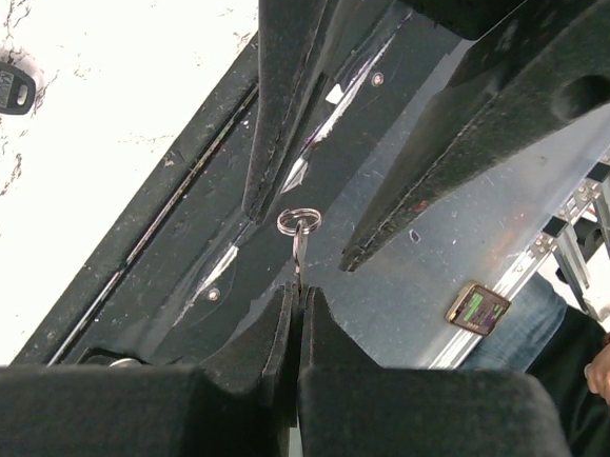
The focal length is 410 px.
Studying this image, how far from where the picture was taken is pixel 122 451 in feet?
0.10

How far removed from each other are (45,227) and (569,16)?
0.31 metres

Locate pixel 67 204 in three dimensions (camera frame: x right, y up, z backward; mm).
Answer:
(-162, 16, -287)

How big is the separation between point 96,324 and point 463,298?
0.47 m

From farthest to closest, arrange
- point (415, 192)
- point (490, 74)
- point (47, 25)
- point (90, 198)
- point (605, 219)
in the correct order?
point (605, 219) → point (90, 198) → point (47, 25) → point (415, 192) → point (490, 74)

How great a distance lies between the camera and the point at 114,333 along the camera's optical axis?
0.35 metres

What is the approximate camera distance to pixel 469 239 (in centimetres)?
54.8

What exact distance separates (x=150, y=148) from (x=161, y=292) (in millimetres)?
124

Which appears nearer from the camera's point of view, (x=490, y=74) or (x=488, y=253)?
(x=490, y=74)

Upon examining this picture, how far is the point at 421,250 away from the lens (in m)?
0.51

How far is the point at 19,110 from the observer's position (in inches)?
9.28

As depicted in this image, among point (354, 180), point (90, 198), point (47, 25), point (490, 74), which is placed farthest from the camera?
point (354, 180)

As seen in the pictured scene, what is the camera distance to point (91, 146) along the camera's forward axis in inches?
10.98

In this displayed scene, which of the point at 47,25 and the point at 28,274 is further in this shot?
the point at 28,274

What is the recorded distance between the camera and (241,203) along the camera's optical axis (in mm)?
354

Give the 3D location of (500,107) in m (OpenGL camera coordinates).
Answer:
(0.037, 0.023, -0.077)

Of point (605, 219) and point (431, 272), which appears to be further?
point (605, 219)

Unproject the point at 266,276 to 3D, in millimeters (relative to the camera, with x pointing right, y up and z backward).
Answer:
(-37, -46, -398)

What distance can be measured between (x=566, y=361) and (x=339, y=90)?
0.92 m

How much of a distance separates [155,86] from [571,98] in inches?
10.50

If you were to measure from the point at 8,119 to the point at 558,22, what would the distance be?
28.6 centimetres

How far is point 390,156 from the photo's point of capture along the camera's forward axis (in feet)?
1.35

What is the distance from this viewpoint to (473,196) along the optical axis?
0.51m
